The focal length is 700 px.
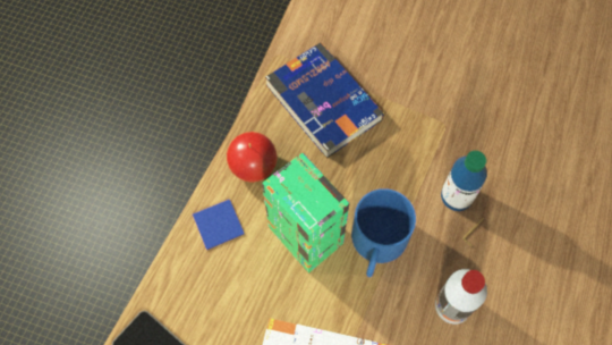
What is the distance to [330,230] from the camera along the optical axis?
98.2 centimetres

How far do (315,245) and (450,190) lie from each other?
242 millimetres

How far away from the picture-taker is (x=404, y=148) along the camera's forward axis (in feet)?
3.85

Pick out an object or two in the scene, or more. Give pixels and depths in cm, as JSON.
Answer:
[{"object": "box", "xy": [305, 211], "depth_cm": 93.5}, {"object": "bottle", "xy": [465, 181], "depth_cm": 103.1}, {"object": "book", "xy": [324, 99], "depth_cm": 118.0}]

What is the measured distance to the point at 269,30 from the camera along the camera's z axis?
2.06 m

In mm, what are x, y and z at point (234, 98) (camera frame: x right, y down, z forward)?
(-200, -208, 1968)

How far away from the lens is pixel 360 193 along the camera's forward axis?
114.1 cm

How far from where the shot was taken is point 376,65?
48.75 inches

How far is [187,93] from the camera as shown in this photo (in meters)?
1.97

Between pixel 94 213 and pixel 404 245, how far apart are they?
1.04 meters

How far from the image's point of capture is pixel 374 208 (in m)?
1.12

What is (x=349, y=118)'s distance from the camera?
1.17m

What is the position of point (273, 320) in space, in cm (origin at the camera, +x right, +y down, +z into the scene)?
(-4.8, 22.1, 106.0)
